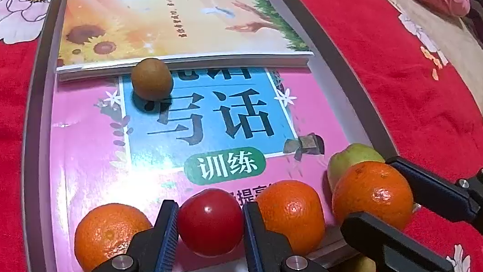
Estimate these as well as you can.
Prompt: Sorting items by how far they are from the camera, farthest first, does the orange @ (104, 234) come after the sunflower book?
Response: Yes

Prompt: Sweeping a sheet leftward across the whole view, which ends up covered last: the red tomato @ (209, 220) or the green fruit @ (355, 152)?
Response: The red tomato

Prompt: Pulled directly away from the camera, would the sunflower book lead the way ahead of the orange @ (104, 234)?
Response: Yes

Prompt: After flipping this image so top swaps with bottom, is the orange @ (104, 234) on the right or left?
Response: Left

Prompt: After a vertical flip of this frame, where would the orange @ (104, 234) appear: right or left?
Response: Left

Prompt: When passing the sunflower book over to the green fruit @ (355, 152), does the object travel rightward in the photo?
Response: Yes

